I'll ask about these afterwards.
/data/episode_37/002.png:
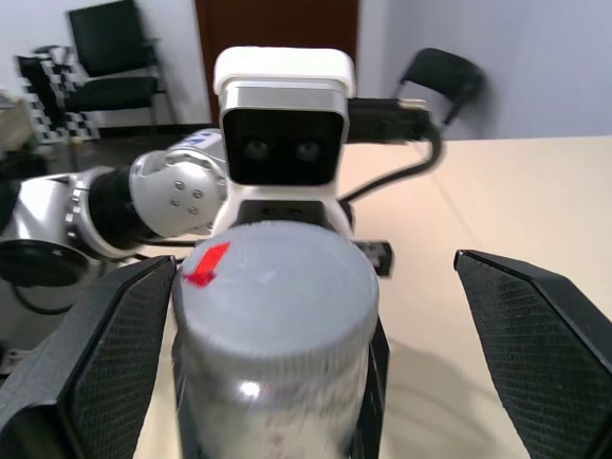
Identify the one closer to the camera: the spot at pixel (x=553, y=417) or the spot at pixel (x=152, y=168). the spot at pixel (x=553, y=417)
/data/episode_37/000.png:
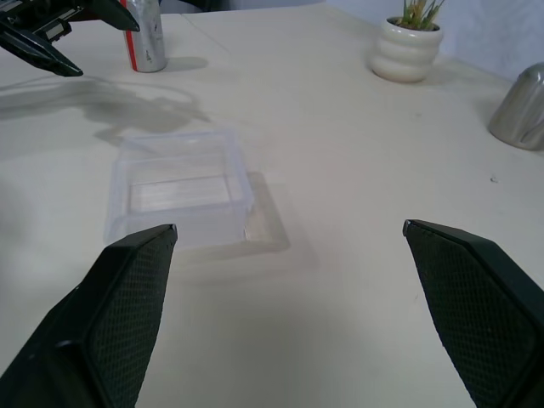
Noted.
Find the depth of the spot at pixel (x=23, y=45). 0.278 m
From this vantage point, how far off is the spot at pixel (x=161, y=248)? 0.092 m
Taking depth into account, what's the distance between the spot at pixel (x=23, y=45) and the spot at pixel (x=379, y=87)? 0.441 m
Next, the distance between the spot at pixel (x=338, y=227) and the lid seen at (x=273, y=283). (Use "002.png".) 0.074 m
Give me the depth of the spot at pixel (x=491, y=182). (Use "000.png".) 0.349 m
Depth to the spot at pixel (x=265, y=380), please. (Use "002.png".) 0.077 m
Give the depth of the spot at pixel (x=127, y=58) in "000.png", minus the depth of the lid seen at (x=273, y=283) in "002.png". 0.425 m
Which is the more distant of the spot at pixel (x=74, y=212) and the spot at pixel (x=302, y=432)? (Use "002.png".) the spot at pixel (x=74, y=212)
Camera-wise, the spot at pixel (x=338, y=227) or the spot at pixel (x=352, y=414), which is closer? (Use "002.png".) the spot at pixel (x=352, y=414)
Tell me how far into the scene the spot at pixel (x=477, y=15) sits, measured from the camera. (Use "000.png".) 0.600 m
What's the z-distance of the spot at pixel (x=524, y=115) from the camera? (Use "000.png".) 0.399 m
